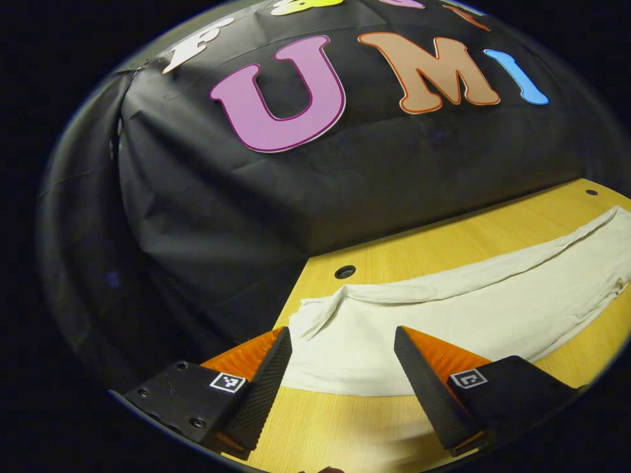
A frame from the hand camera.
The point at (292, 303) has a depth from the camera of 474 mm.
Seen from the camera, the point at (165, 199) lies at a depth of 532 mm.
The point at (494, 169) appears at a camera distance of 383 mm.
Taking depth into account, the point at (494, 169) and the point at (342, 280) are 534 mm apart.
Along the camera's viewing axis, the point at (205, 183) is 519 mm out.
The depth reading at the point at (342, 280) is 474 mm.
